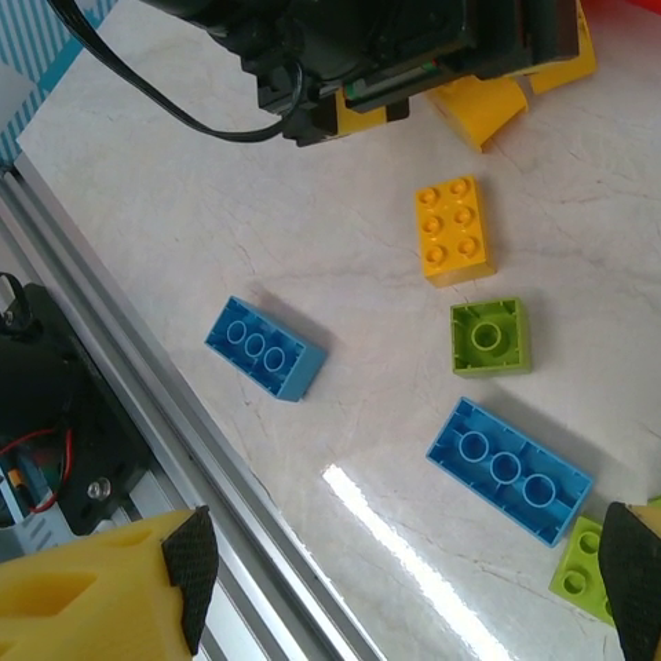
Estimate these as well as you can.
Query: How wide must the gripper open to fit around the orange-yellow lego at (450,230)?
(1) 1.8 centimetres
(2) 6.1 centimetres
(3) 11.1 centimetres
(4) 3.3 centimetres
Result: 4
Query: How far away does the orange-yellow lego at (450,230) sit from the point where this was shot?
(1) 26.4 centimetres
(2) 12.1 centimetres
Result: 1
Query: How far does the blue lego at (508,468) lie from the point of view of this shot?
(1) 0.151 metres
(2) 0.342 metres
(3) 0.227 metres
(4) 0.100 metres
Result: 3
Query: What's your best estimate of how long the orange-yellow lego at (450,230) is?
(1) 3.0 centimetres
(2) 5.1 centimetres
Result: 2
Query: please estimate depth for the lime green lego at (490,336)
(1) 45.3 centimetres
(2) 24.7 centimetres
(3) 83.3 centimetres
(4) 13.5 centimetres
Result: 2
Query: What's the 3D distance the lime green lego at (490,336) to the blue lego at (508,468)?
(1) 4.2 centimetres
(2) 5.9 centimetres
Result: 2
